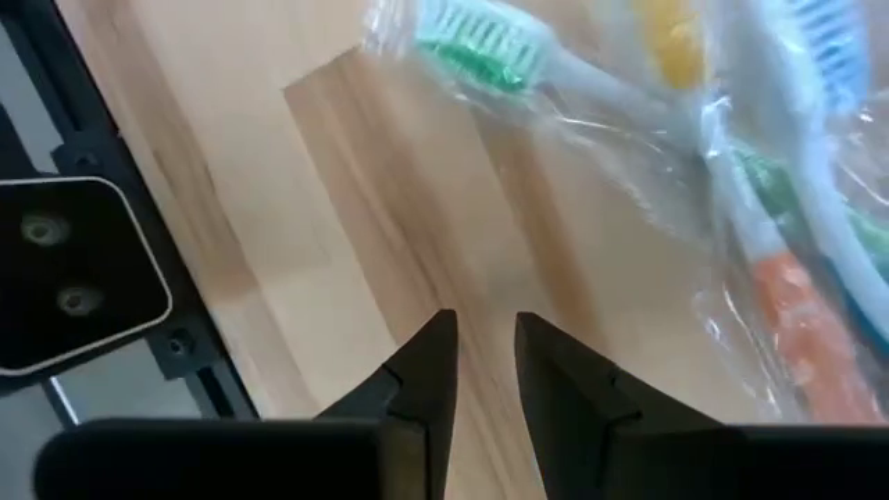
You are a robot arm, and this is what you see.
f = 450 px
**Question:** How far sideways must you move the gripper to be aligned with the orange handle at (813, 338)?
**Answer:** 6.9 cm right

